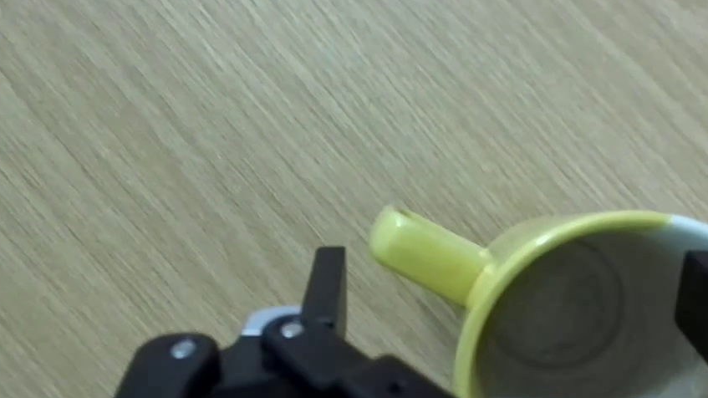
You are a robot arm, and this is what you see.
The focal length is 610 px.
| the yellow handle width (real) | 18 millimetres |
| distance camera to the yellow handle | 175 millimetres |
| length of the yellow handle | 33 millimetres |
